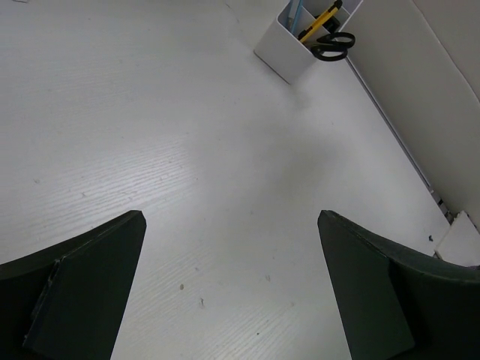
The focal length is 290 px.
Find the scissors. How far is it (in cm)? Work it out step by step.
Position in the image: (337, 43)
Opposite edges: (311, 46), (352, 46)
Size in pixels = 352 - 311 = 41 px
Actual size ≈ 6.1 cm
Distance = focal length × actual size / size in pixels = 290 × 6.1 / 41 = 43.1 cm
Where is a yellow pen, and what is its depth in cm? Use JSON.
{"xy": [325, 16], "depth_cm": 44.5}
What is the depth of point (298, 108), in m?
0.512
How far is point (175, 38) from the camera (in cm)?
42.8
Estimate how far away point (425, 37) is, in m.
0.597
